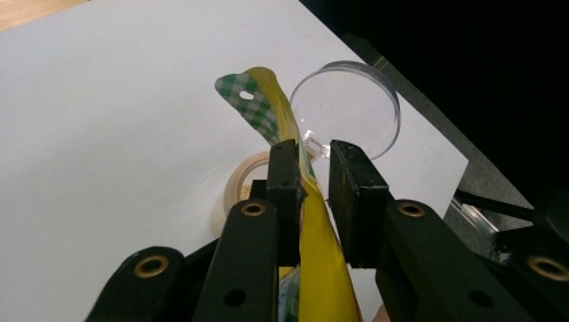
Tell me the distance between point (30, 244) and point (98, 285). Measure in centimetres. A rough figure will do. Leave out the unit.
6
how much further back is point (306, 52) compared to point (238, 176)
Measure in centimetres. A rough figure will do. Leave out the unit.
21
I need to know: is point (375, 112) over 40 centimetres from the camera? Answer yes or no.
No.
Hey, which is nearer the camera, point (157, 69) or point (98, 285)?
point (98, 285)
